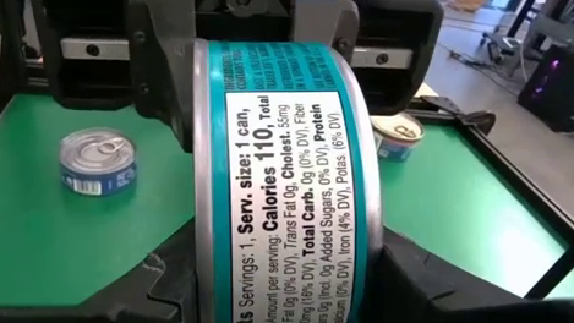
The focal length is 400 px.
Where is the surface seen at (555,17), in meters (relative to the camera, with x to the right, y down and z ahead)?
(2.419, -1.307, 3.827)

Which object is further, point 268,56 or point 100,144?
point 100,144

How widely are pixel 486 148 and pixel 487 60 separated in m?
3.92

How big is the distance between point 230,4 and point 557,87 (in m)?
3.65

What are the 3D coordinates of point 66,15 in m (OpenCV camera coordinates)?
(-0.100, -0.067, 0.171)

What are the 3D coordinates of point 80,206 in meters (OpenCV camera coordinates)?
(-0.217, 0.047, 0.398)

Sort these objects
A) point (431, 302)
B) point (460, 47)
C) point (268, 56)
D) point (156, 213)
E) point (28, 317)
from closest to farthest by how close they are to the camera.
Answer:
point (28, 317) < point (431, 302) < point (268, 56) < point (156, 213) < point (460, 47)

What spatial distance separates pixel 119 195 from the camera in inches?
16.69

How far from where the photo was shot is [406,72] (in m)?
0.21

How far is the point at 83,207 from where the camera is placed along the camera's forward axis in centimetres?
39.7

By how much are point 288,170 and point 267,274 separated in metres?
0.02

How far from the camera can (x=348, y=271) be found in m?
0.07

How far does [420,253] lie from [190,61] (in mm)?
104

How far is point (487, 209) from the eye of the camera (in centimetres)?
55.8

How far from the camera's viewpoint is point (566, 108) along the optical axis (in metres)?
3.11

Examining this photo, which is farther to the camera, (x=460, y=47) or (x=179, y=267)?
(x=460, y=47)

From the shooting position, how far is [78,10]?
0.17m

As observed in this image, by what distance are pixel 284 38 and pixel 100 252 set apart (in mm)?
280

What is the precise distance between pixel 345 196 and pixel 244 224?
18mm

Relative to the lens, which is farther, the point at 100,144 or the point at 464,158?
the point at 464,158

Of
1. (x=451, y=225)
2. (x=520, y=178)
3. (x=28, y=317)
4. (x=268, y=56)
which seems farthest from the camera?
(x=520, y=178)

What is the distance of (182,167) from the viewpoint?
48.9 centimetres

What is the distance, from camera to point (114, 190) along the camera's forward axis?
1.372 feet
